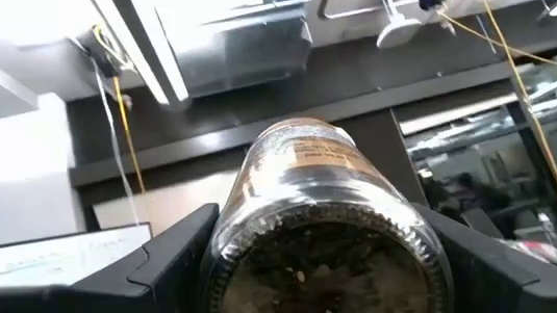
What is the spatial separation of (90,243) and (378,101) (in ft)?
10.279

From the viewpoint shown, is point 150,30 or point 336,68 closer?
point 150,30

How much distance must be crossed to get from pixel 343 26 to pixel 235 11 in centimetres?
129.1

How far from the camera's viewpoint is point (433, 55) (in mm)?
3850

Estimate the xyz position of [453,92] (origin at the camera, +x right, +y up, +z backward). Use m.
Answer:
(1.945, 0.716, -3.714)

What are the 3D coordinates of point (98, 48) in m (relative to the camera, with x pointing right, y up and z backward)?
(-1.593, 0.957, -2.990)

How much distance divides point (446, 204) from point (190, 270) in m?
3.737

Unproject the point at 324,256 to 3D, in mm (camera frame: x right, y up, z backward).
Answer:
(11, -24, -79)

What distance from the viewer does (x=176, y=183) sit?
11.768ft

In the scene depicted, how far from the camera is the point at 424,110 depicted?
3.670 meters

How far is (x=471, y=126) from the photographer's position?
11.831ft

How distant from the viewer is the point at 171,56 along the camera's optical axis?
2.905 meters

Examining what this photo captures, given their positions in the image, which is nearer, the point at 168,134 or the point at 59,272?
the point at 59,272

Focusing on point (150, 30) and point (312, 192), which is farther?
point (150, 30)

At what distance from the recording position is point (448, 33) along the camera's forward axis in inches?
154.27

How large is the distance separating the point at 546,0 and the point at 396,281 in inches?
208.94

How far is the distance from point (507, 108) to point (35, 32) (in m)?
4.567

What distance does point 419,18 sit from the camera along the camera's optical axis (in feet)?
11.944

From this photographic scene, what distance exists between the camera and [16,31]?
2602 mm

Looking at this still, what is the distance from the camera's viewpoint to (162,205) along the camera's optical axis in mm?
3532

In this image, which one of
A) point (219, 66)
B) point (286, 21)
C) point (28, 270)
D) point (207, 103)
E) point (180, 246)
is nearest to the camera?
point (180, 246)

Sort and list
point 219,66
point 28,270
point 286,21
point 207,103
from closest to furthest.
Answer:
point 28,270
point 286,21
point 219,66
point 207,103

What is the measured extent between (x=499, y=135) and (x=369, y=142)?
1398 mm
